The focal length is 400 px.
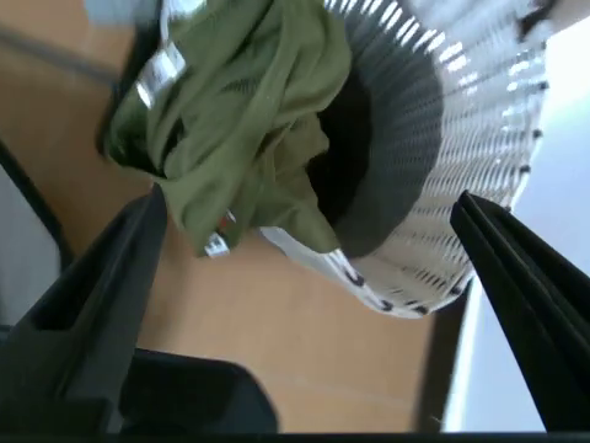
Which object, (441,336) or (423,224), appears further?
(441,336)

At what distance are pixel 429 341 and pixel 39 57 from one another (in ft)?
2.926

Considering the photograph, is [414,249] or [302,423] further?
[302,423]

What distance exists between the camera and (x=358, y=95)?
650 millimetres

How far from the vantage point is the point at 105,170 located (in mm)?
633

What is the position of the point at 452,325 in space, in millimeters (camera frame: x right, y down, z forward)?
(340, 224, 873)

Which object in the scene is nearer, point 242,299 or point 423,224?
point 423,224

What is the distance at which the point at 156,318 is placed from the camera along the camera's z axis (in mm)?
672

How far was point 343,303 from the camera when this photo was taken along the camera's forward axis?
0.798 m

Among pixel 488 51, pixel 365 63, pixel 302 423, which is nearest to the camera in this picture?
pixel 488 51

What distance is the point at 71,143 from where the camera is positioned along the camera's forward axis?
61.4 centimetres

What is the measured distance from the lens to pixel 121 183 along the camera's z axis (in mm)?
640

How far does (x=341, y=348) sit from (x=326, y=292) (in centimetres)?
11.8

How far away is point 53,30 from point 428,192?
1.999 feet

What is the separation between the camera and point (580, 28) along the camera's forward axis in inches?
29.08

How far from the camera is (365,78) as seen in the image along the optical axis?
61.9cm

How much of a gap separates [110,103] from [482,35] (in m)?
0.532

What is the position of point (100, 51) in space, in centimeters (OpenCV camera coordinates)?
(-31.2, -27.3, 63.1)

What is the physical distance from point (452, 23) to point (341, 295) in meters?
0.516

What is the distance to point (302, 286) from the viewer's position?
2.513 feet

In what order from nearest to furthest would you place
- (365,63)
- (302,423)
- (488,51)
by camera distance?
(488,51) → (365,63) → (302,423)

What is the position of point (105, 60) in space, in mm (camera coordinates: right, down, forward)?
(-304, -257, 632)

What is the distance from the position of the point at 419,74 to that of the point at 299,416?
2.063ft
